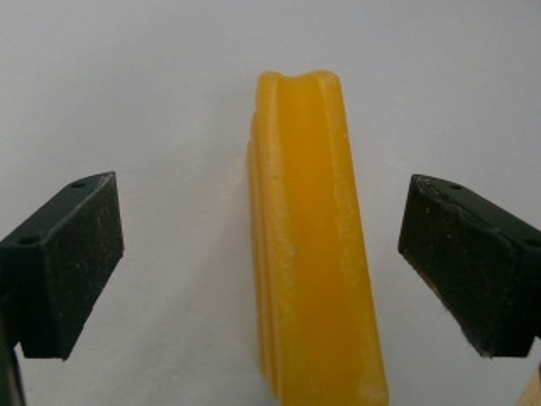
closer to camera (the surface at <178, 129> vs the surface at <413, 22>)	the surface at <178, 129>
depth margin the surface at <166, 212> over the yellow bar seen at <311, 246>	2.7 in
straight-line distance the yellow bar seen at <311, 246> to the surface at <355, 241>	0.5 in
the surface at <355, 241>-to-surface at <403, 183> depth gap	3.2 in
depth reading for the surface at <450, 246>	3.5 in
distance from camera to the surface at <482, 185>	8.0 in
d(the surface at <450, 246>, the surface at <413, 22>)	7.2 in
